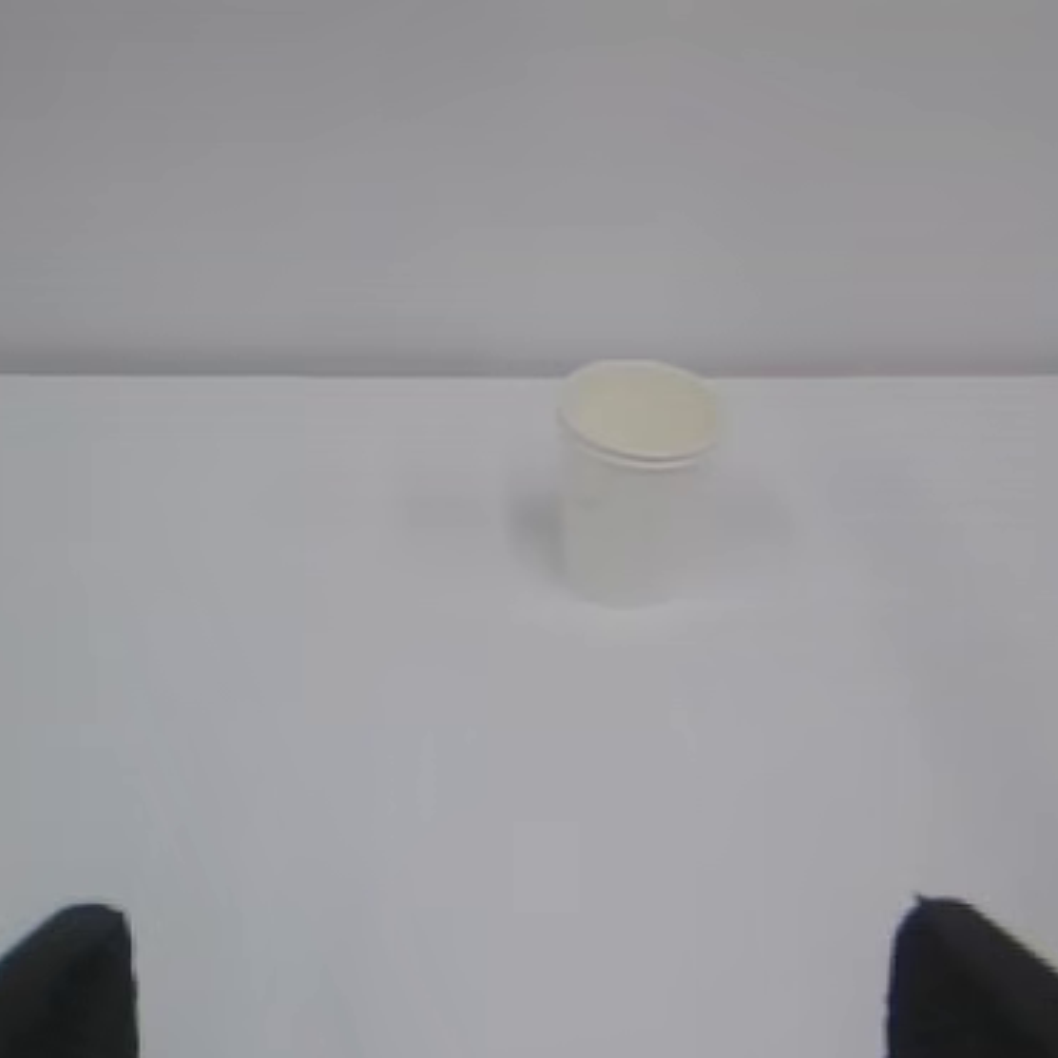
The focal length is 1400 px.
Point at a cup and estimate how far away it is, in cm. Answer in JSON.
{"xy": [643, 426], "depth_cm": 58.6}
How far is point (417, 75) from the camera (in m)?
0.656
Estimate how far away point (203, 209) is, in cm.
69.6
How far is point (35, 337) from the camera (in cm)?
74.2
